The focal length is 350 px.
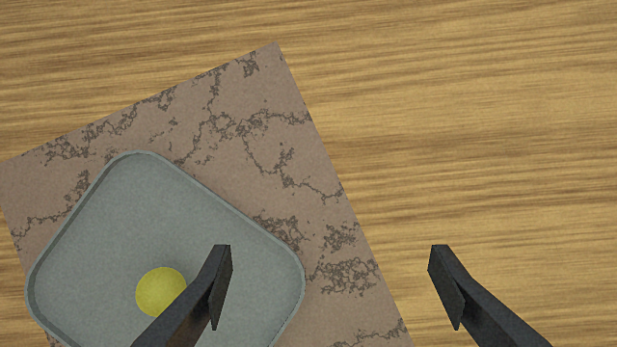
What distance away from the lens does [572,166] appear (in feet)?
1.106

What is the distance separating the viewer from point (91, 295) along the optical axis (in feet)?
1.117

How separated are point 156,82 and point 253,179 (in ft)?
0.469

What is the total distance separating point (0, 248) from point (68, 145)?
12.3 cm

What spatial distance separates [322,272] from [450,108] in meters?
0.205

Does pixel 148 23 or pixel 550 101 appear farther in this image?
pixel 148 23

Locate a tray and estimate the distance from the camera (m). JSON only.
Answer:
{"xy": [148, 233], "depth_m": 0.344}

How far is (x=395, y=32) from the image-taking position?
0.355m

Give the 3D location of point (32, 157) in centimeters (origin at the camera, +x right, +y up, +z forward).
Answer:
(-28.3, 1.6, 35.8)

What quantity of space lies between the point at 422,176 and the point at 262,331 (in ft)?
0.700

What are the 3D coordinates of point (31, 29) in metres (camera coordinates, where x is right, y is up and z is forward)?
(-0.293, 0.153, 0.370)

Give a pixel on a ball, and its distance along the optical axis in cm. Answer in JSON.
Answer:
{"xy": [158, 290], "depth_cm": 29.8}

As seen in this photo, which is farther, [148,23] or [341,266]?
[148,23]

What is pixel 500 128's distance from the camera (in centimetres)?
34.3

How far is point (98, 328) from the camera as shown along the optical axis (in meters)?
0.338

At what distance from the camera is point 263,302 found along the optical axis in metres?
0.334

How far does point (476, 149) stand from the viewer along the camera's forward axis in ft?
1.121

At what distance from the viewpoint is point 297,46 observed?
1.173ft
